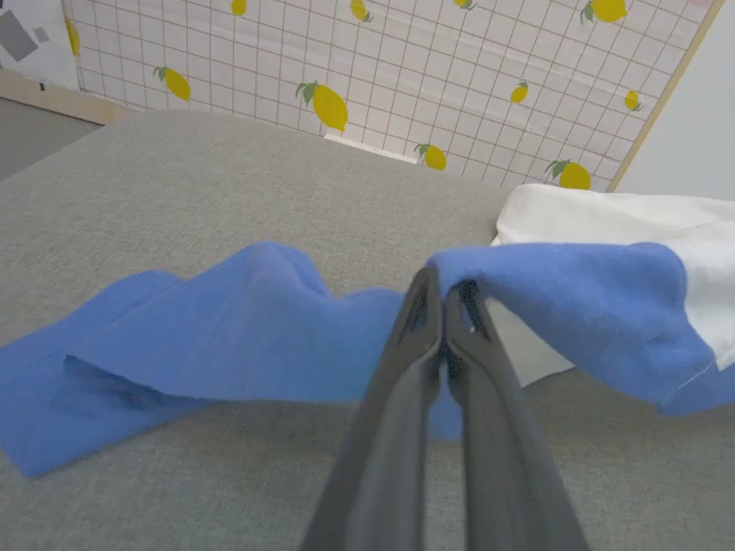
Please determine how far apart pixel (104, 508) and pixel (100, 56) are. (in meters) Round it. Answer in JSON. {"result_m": 1.08}
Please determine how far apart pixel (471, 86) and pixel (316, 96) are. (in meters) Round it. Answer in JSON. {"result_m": 0.34}
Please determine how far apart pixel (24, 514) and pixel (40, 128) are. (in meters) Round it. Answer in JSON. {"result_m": 1.14}
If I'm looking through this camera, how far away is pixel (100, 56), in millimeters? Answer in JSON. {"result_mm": 956}
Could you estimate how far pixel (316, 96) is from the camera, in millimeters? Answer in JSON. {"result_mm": 920}
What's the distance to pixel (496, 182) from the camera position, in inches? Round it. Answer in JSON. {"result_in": 38}
